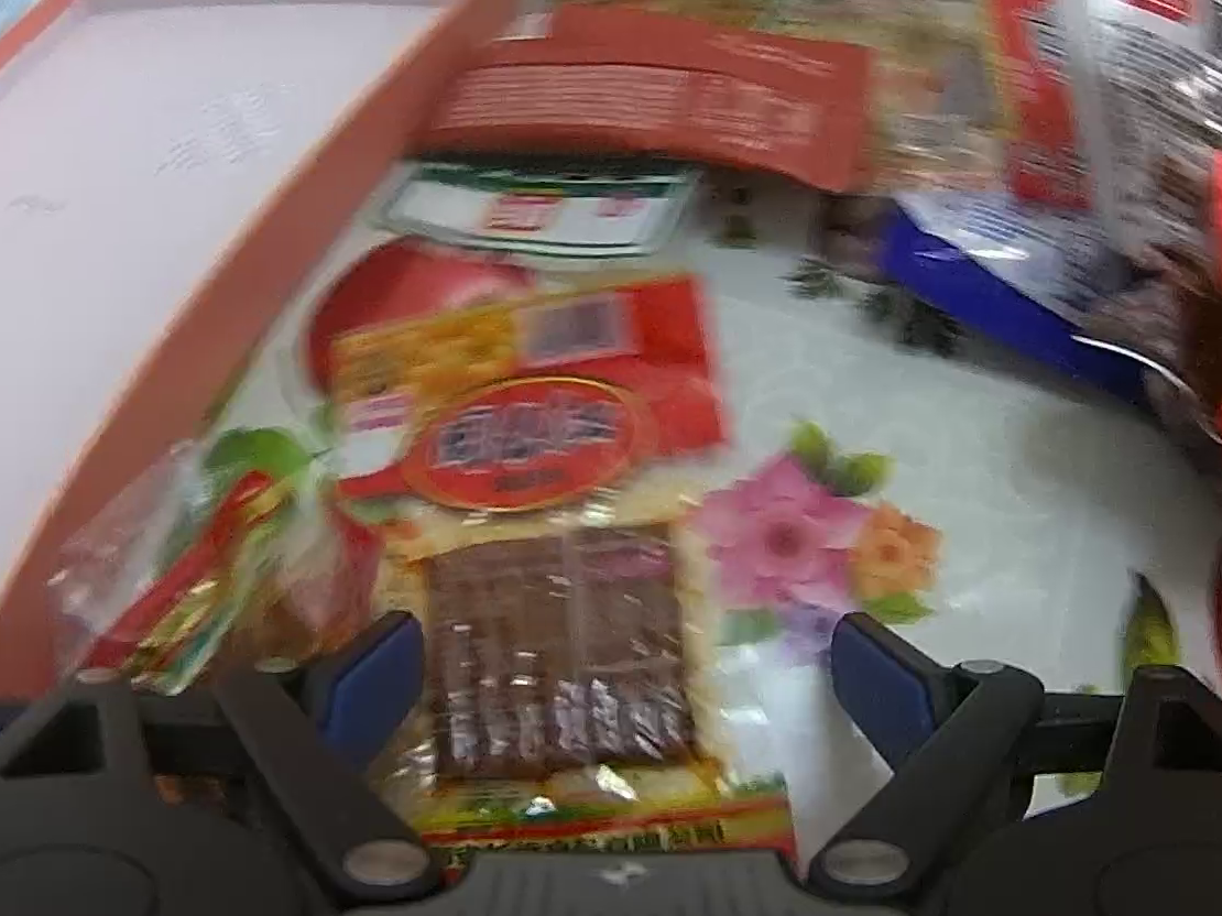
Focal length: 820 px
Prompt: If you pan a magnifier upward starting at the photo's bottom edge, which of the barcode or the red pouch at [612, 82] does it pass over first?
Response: The barcode

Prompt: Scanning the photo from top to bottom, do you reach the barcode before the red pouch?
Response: No

